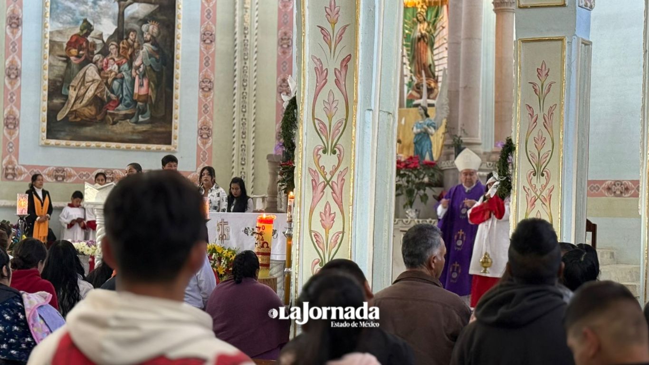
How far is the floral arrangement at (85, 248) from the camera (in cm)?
1070.3
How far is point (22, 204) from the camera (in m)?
9.99
